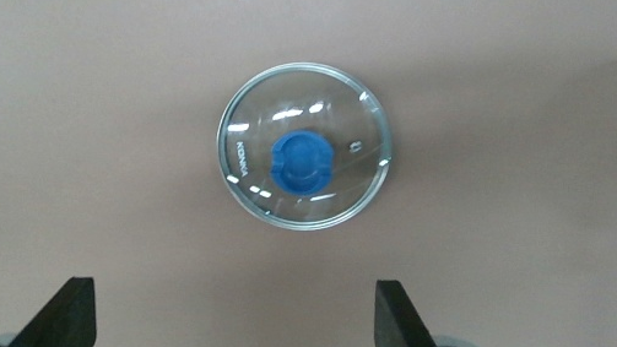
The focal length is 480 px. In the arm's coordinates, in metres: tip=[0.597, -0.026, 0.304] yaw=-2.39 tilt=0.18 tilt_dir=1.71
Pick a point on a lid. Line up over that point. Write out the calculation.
Lid: pixel (303, 134)
Spot straight below the gripper: (290, 99)
Error right in the image ≈ 0.014 m
Error up in the image ≈ -0.028 m
Image right, in the arm's axes = (cos(yaw), sin(yaw)) = (cos(-2.39), sin(-2.39)) = (-0.731, -0.683)
Image up, in the arm's axes = (-sin(yaw), cos(yaw)) = (0.683, -0.731)
Move = error right · image right + error up · image up = 0.014 · (-0.731, -0.683) + (-0.028) · (0.683, -0.731) = (-0.029, 0.011) m
New position = tip + move = (0.597, -0.026) + (-0.029, 0.011) = (0.568, -0.015) m
Length of the move = √((-0.029)² + 0.011²) = 0.031 m
Already lined up (within 0.02 m)? 0.031 ≥ 0.02, so no
